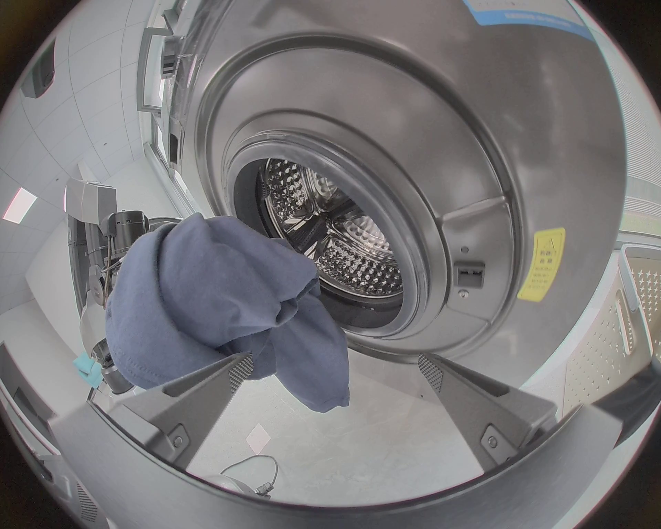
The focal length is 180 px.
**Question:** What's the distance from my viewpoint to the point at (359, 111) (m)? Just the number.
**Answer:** 0.081

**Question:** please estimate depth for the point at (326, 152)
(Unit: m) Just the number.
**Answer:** 0.109

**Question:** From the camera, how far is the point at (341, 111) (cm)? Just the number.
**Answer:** 8.6

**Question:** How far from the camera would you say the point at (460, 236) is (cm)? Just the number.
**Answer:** 9.7

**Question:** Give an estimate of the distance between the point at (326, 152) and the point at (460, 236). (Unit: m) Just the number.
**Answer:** 0.103

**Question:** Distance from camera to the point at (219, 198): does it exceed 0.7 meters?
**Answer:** no

